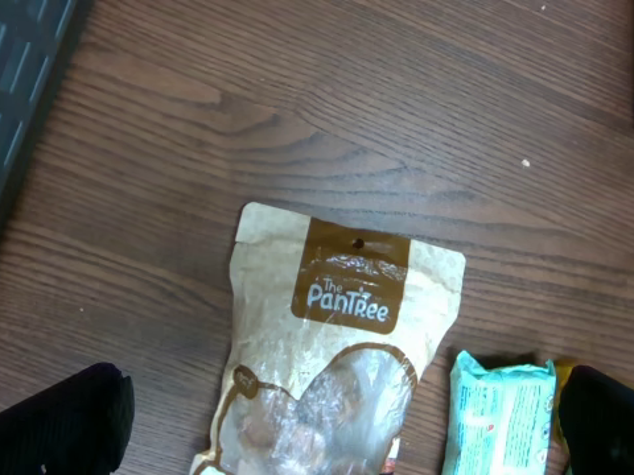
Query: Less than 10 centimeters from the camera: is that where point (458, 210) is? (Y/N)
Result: N
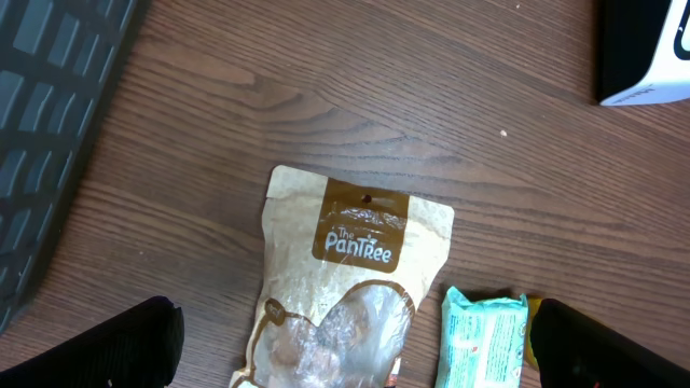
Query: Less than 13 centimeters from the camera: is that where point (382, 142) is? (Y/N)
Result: N
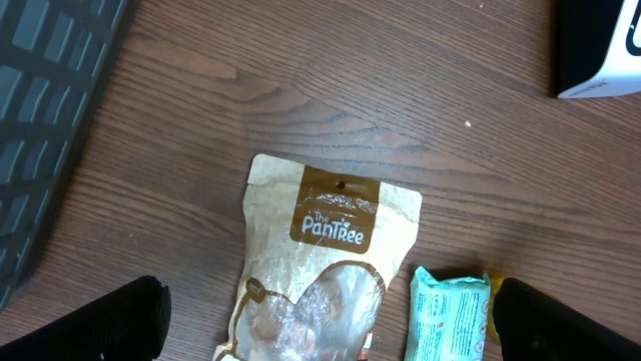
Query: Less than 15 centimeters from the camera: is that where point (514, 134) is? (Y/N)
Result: N
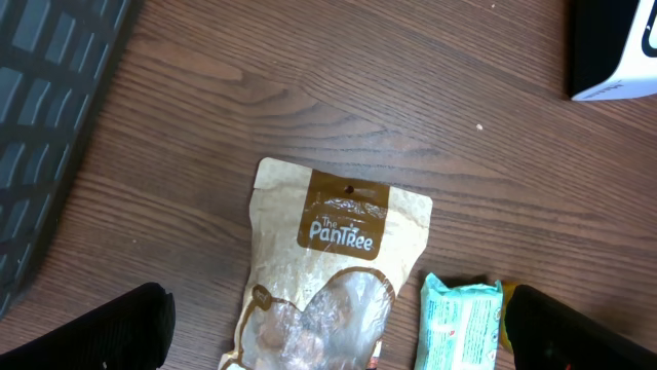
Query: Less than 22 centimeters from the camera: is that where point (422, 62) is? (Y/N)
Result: N
